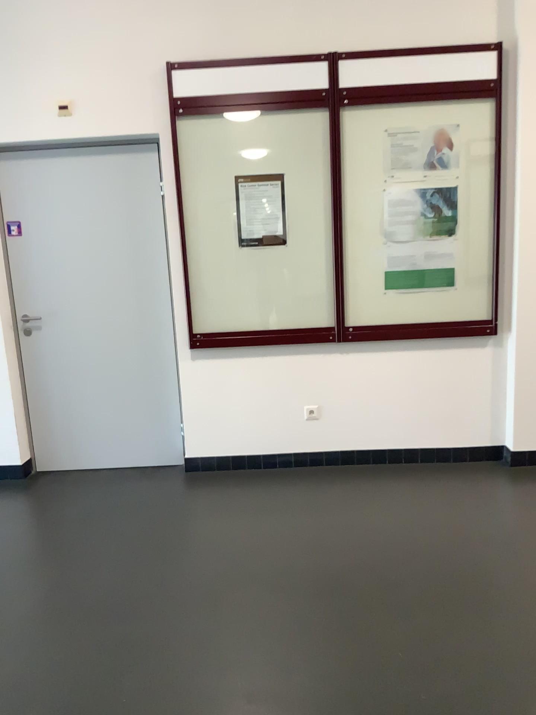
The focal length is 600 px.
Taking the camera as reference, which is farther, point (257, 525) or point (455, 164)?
point (455, 164)

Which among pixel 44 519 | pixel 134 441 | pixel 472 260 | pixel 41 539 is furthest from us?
pixel 134 441

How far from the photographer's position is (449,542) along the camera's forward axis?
108 inches

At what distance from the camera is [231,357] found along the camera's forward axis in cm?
364

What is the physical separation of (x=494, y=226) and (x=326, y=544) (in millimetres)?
2029

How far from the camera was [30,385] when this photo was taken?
3809mm

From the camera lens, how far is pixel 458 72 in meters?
3.26

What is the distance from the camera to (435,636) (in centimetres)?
211

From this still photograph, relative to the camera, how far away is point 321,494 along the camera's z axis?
131 inches

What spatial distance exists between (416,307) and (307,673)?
2.20 meters

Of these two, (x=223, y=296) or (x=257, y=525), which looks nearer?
(x=257, y=525)

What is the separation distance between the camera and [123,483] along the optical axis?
3646 mm

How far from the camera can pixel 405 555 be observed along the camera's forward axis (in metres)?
2.65

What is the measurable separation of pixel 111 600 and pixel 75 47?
2888 mm

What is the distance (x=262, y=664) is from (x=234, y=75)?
114 inches

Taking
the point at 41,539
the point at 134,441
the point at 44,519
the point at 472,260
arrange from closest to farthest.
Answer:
1. the point at 41,539
2. the point at 44,519
3. the point at 472,260
4. the point at 134,441

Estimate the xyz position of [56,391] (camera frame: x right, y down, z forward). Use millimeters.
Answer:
(-1363, 228, 3812)

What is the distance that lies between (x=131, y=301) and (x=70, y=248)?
486mm

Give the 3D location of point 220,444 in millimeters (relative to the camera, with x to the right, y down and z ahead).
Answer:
(-306, 559, 3762)

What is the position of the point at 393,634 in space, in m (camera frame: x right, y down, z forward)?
(0.45, 1.00, 2.13)

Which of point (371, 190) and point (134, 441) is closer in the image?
point (371, 190)

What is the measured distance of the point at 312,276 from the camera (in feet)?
11.6

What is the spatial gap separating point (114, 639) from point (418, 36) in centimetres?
330
